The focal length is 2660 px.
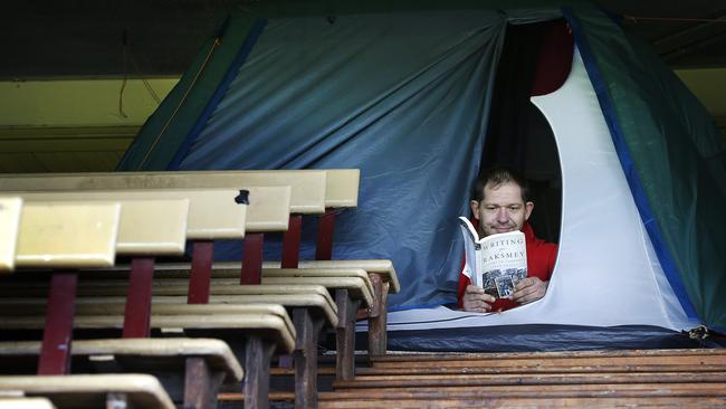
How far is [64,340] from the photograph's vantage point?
18.2 ft

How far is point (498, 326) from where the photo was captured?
9570 millimetres

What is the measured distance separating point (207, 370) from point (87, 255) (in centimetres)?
52

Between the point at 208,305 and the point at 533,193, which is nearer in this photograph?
the point at 208,305

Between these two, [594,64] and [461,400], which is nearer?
[461,400]

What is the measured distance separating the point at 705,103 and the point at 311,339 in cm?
845

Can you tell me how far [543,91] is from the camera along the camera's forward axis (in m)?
10.9

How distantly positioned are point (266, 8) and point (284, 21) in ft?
0.44

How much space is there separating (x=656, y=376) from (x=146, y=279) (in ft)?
6.65

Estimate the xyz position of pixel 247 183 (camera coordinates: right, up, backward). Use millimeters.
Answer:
(-374, 67, -8602)

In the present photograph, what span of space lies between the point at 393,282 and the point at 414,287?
4.53 ft

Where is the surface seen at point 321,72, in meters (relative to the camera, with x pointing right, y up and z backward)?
(-0.18, 0.56, -11.16)

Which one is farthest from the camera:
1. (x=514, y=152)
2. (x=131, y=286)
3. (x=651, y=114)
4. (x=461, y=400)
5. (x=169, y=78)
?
(x=169, y=78)

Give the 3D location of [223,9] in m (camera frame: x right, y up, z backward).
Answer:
(-0.70, 0.98, -13.41)

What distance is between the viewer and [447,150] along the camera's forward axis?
10797 mm

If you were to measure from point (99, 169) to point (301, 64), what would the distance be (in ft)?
19.3

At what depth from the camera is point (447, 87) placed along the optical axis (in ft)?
36.1

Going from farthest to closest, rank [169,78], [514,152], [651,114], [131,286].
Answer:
1. [169,78]
2. [514,152]
3. [651,114]
4. [131,286]

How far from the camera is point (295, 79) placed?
11156 mm

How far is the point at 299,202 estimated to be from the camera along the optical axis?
819cm

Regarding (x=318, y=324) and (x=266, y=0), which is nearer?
(x=318, y=324)

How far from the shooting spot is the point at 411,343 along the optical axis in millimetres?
9664

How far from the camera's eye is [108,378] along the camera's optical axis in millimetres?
5137
